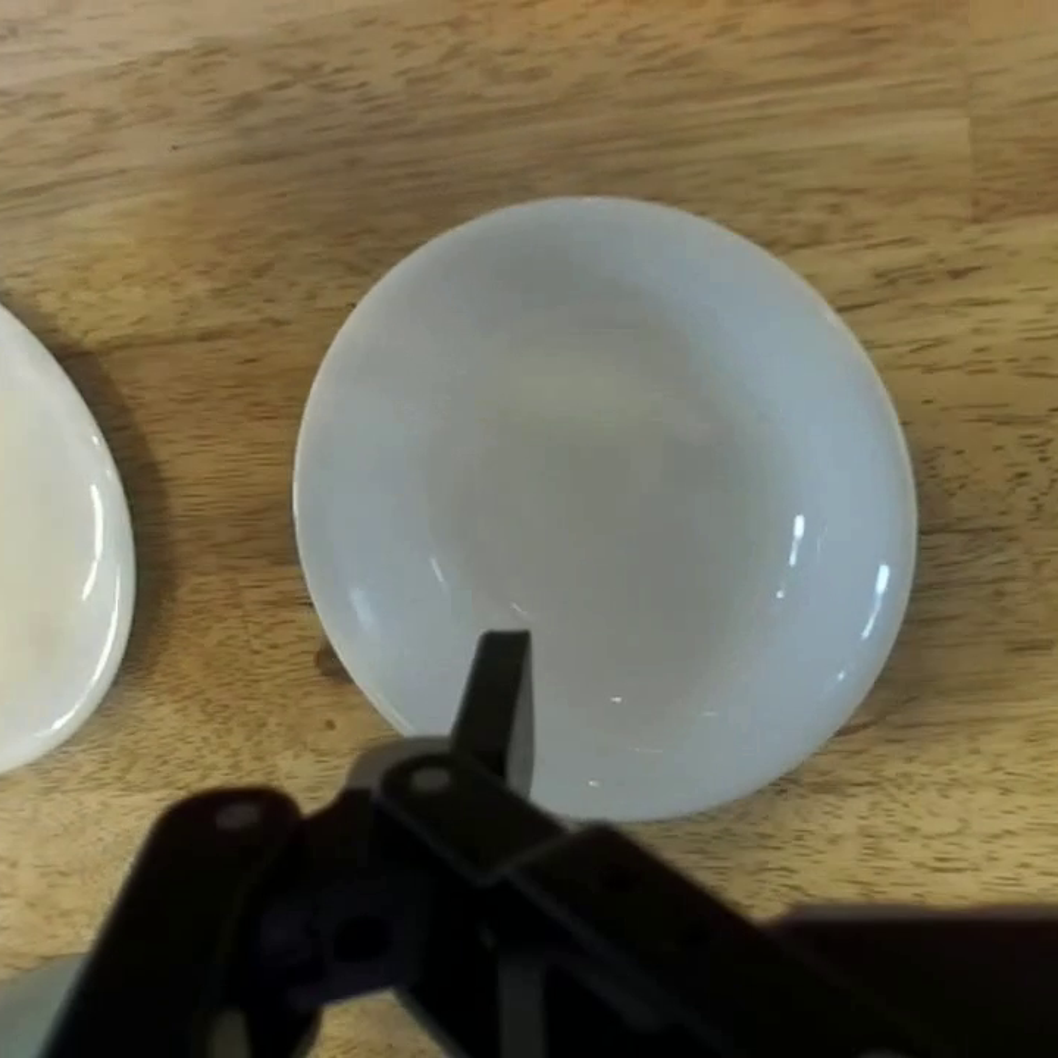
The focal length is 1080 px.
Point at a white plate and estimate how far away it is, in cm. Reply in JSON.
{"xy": [606, 457], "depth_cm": 25.0}
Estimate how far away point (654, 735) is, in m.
0.252
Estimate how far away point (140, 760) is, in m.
0.313
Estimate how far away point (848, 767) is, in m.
0.268
